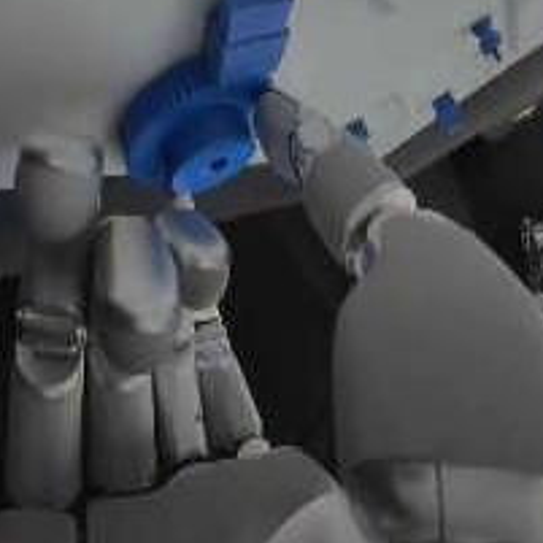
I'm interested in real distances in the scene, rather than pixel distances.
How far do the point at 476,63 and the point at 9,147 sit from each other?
29.2cm

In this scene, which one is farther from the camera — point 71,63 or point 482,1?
point 482,1

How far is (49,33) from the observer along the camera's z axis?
6.8cm

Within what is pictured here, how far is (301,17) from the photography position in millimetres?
109

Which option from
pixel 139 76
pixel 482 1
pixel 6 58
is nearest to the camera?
pixel 6 58

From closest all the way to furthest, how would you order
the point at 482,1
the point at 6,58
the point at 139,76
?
1. the point at 6,58
2. the point at 139,76
3. the point at 482,1

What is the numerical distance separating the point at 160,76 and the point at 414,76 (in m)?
0.169

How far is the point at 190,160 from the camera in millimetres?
115

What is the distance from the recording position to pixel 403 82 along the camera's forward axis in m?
0.205

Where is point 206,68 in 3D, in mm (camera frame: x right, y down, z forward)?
(-20, -50, 104)

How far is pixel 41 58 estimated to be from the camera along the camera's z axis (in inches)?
2.87

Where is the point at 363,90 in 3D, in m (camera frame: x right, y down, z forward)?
(0.052, -0.081, 0.191)

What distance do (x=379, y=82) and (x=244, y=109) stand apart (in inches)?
4.24

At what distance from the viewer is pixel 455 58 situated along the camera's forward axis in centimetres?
20.4

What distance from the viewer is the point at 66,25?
0.069m

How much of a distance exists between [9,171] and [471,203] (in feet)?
9.938

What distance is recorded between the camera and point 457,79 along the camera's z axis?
24.8 cm

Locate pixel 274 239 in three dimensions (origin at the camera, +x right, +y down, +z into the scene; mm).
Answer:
(6, -63, 880)

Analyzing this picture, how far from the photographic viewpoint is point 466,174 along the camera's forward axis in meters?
2.596

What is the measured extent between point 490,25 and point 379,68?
0.070 metres

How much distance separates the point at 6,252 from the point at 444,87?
0.315 m

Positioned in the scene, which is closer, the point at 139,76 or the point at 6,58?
the point at 6,58
